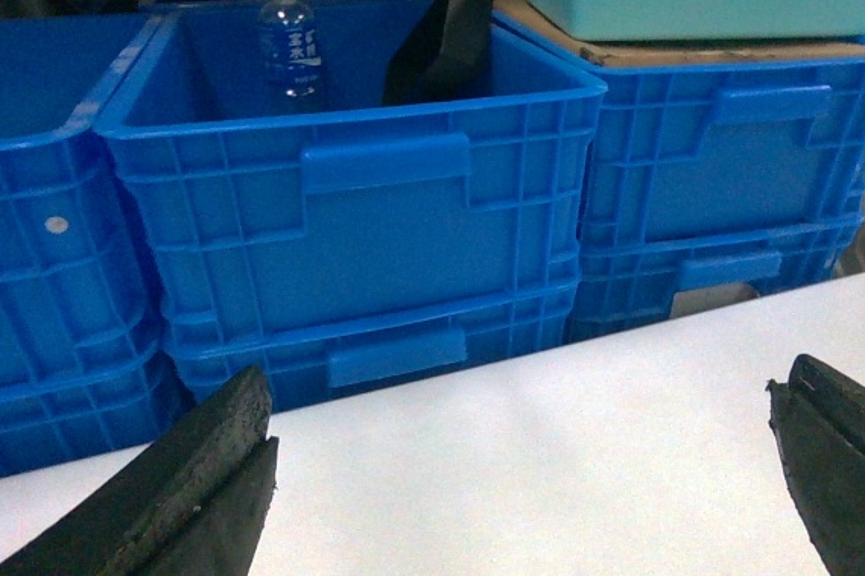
For the fingers to line up with the blue crate at pixel column 63, row 304, the hand should shift 0.25 m to the left.
Seen from the camera, the blue crate at pixel column 63, row 304 lies at a depth of 0.36 m.
